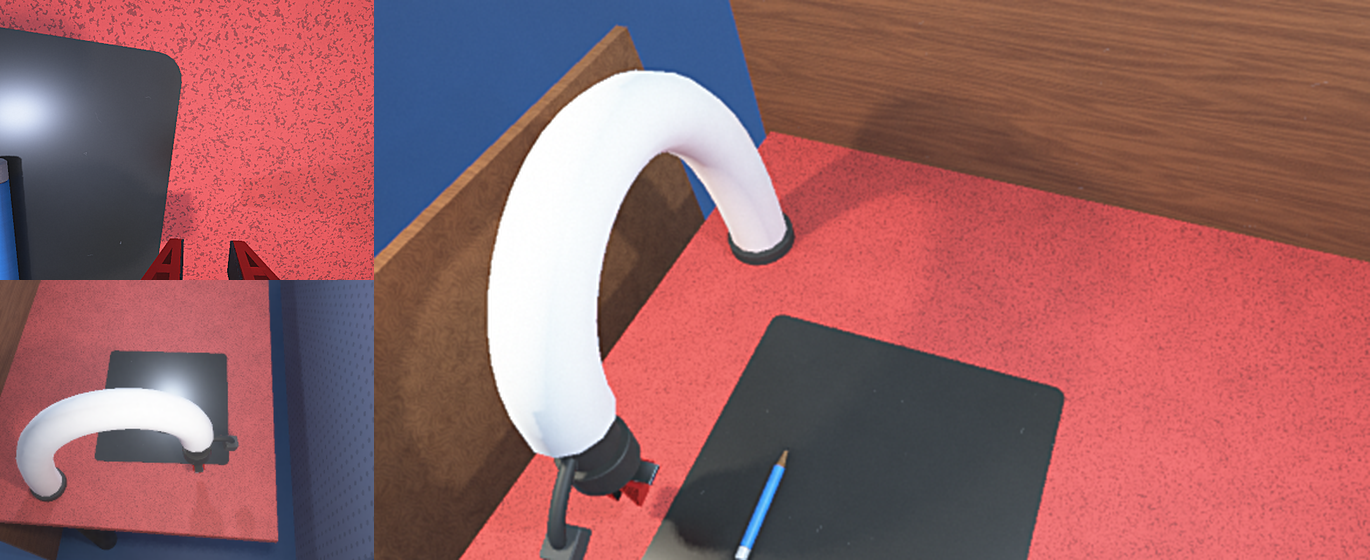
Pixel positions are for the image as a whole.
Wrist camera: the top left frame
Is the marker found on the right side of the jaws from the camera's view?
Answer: no
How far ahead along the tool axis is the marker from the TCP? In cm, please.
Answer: ~3.4 centimeters
